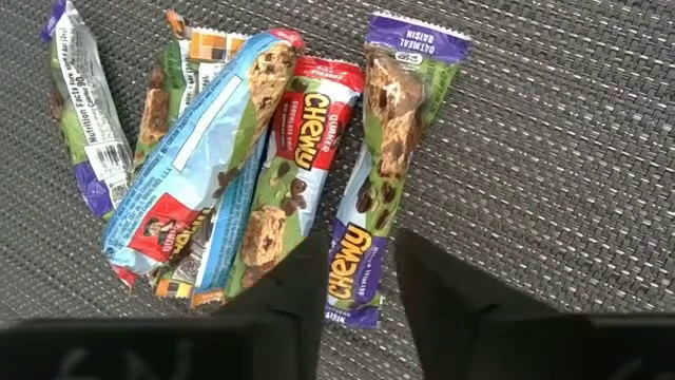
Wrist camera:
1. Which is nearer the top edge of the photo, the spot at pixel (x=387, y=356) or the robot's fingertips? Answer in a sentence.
The robot's fingertips are nearer the top of the photo than the spot at pixel (x=387, y=356).
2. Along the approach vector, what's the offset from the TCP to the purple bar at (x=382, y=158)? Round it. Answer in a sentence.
Projected onto the approach axis, the distance from the fingertips to the purple bar at (x=382, y=158) comes to 0.03 m.
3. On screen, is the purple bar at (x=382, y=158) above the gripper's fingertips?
Yes.
